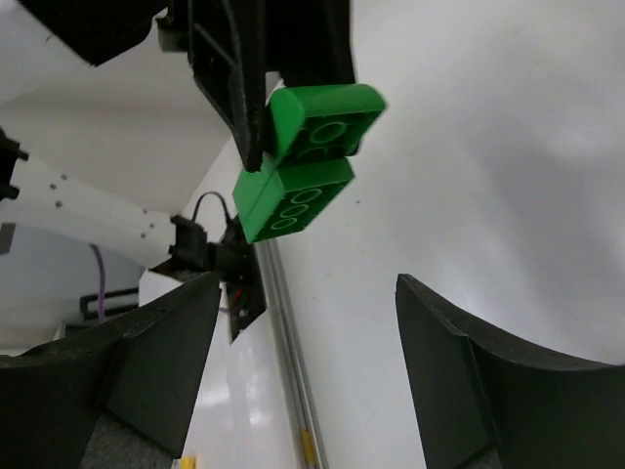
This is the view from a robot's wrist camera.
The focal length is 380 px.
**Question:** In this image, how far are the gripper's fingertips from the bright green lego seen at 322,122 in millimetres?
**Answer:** roughly 60 mm

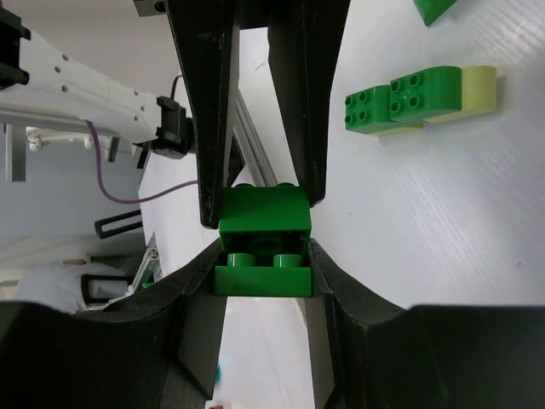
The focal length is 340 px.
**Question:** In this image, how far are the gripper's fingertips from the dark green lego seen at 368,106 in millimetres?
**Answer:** roughly 187 mm

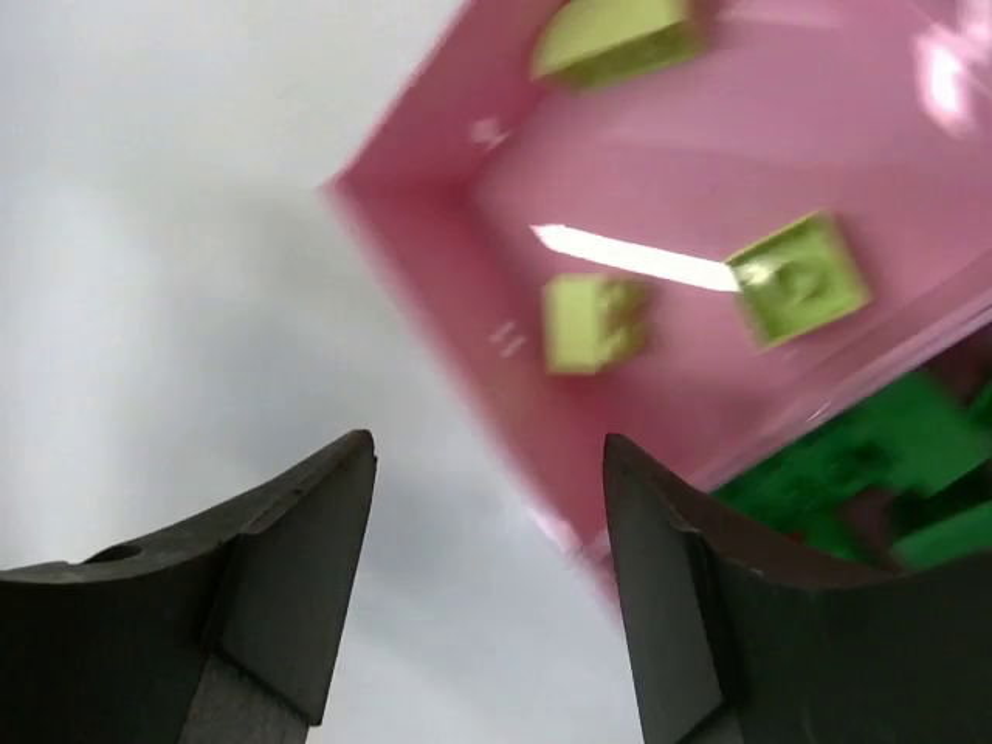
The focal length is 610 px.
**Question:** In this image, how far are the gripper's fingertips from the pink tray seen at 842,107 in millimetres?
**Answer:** roughly 154 mm

